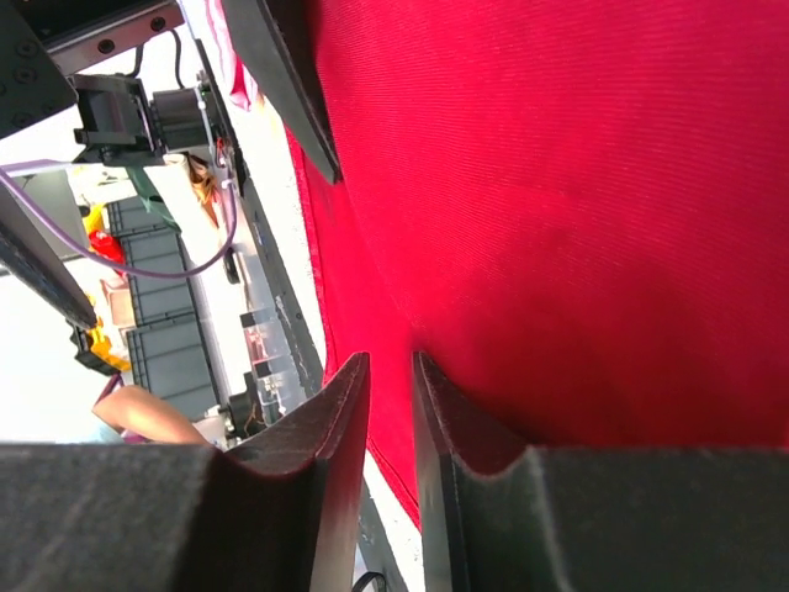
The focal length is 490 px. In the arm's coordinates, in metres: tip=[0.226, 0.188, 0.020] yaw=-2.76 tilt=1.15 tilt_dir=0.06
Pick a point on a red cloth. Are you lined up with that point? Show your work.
Red cloth: pixel (557, 216)
Where the gripper would land if lowered straight down: (415, 356)
Gap right in the image ~ 0.051 m
Gap up in the image ~ 0.068 m
Image right, in the arm's axes = (cos(yaw), sin(yaw)) = (cos(-2.76), sin(-2.76)) = (-0.928, -0.372)
Image up, in the arm's axes = (-sin(yaw), cos(yaw)) = (0.372, -0.928)
Move = gap right * image right + gap up * image up = 0.051 * (-0.928, -0.372) + 0.068 * (0.372, -0.928) = (-0.022, -0.082) m
Target = tip + move = (0.226, 0.188) + (-0.022, -0.082) = (0.204, 0.106) m
Length of the move = sqrt((-0.022)**2 + (-0.082)**2) = 0.085 m
Lined up (within 0.02 m)? 0.085 >= 0.02, so no
